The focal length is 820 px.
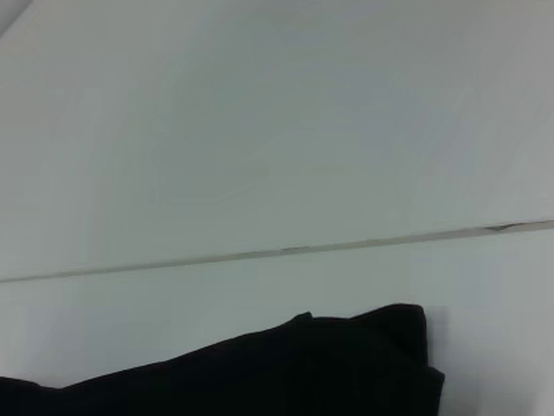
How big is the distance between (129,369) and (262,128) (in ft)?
0.660

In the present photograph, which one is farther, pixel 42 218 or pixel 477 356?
pixel 42 218

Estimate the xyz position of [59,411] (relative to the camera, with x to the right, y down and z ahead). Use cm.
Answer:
(-10.7, 10.0, 39.6)

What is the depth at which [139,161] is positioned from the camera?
59.9 cm

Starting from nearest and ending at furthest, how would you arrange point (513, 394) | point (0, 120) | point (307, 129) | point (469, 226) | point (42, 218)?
point (513, 394)
point (469, 226)
point (307, 129)
point (42, 218)
point (0, 120)

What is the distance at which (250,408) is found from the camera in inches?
13.49

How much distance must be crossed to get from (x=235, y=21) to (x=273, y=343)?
1.337 ft

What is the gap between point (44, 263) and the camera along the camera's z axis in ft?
1.817

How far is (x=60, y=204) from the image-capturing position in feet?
1.995

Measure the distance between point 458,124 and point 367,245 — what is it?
0.091 metres

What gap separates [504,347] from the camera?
32.9 centimetres

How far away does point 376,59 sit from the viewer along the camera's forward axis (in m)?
0.544

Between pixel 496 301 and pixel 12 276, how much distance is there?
347mm

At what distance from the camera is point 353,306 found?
38.4 centimetres

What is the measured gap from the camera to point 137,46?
2.536 ft

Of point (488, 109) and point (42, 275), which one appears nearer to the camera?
point (488, 109)

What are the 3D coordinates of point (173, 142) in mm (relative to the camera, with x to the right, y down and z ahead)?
(-75, -48, 595)

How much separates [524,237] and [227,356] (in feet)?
0.462

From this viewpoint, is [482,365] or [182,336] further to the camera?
[182,336]

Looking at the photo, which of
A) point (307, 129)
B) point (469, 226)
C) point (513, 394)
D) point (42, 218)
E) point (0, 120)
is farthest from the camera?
point (0, 120)

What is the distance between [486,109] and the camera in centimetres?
44.9

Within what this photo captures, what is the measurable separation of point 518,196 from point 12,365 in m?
0.299

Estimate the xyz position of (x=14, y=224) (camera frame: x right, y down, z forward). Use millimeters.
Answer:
(-201, 13, 620)
